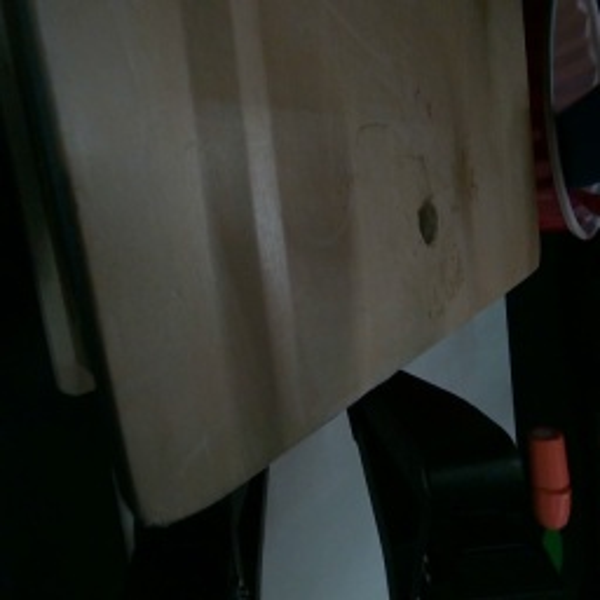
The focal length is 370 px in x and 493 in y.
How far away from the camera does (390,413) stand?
0.090 m

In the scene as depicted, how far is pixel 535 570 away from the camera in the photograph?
6.4 centimetres

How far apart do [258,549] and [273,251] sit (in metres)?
0.068

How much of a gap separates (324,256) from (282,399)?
0.024 metres

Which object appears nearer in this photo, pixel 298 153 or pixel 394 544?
pixel 298 153

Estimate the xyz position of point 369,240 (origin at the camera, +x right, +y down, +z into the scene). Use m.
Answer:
(0.016, -0.011, 0.087)

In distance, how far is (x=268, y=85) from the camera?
68mm

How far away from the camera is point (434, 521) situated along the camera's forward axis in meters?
0.072

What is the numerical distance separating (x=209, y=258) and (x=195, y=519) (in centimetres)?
3.8

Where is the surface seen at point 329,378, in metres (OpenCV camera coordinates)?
(0.006, 0.013, 0.080)

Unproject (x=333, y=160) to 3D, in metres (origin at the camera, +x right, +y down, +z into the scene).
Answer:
(0.007, -0.023, 0.079)

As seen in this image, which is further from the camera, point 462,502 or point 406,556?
point 406,556

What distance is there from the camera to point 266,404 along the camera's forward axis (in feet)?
0.226

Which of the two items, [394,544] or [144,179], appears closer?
[144,179]

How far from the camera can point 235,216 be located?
64 mm

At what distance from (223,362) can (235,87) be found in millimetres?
36

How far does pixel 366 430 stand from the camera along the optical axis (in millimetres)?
120

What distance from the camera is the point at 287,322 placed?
0.236 feet

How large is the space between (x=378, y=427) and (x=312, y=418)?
0.032 metres

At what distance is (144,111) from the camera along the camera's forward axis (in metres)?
0.054
